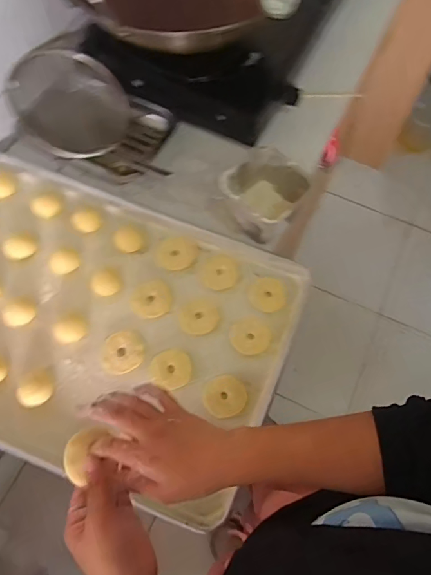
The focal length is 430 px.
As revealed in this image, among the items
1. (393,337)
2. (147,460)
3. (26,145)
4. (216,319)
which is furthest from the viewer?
(393,337)

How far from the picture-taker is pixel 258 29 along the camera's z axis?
0.767 m

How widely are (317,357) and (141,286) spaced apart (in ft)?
2.875

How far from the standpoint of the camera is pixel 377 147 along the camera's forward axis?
61.62 inches

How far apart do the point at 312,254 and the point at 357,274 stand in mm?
197

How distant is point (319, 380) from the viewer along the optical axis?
1.371m

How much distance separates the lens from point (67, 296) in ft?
2.172

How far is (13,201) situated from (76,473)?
486 mm

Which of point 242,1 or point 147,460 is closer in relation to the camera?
point 147,460

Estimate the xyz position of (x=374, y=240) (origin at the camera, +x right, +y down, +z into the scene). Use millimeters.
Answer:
(615, -179, 1598)

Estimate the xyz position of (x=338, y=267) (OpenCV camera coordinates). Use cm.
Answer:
(49.8, -7.8, 168.2)

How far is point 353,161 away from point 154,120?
3.511ft

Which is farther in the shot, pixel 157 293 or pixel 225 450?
pixel 157 293

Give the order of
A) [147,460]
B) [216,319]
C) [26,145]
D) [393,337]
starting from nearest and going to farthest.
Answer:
[147,460] → [216,319] → [26,145] → [393,337]

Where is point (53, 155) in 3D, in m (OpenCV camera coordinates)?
(-0.278, -0.228, 0.766)

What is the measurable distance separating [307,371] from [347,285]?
482mm

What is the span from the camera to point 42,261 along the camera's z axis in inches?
27.01

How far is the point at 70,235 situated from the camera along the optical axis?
2.304 feet

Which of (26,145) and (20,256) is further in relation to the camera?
(26,145)

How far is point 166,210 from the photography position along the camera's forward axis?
715mm

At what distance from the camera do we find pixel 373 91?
1420 millimetres

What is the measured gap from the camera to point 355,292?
168.0cm

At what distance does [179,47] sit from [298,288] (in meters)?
0.420
